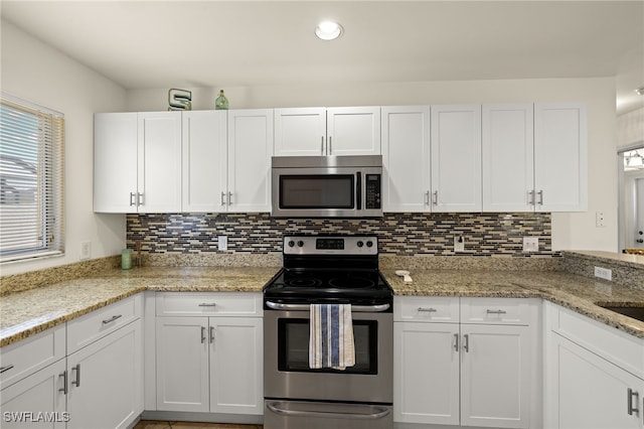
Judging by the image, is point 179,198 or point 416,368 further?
point 179,198

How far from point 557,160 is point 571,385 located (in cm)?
141

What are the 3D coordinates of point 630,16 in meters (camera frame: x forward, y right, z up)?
(1.70, 1.66, 1.07)

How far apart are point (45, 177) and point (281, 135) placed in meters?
1.51

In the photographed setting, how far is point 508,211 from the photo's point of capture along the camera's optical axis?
2207mm

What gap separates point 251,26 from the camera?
178 centimetres

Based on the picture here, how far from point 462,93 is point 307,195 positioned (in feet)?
4.98

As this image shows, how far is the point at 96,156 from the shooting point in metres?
2.37

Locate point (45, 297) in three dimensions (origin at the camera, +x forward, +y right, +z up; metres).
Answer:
(1.68, -1.47, -0.44)

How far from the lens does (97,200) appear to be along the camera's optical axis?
2355 millimetres

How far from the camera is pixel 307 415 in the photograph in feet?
6.14

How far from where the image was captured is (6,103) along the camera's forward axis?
1.73 m

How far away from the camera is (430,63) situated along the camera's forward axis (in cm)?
223

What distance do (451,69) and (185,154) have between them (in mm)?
2061

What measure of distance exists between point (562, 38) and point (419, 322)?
1.92 meters

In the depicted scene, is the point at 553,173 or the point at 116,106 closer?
the point at 553,173

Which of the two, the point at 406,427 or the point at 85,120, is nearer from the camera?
the point at 406,427

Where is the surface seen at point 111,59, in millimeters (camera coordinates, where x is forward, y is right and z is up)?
(2170, -1451, 1063)

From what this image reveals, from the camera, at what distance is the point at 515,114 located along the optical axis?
220 centimetres

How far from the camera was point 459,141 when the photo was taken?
222 centimetres

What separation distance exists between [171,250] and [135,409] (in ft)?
3.82
